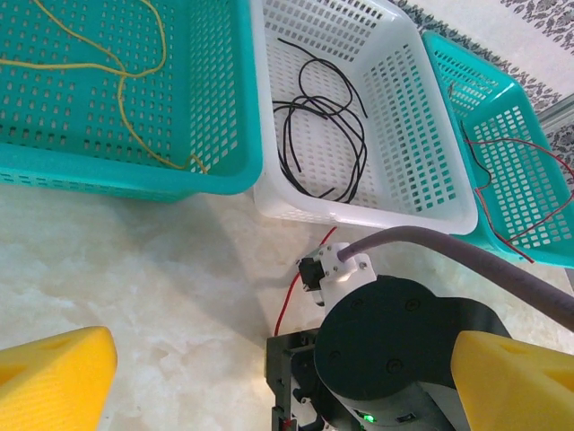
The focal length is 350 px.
[INFO] the surface at x=298, y=65 range from camera: 49.7cm.
[INFO] depth to the surface at x=342, y=72: 54.6cm.
[INFO] the surface at x=207, y=16 distance from lens: 38.0cm.
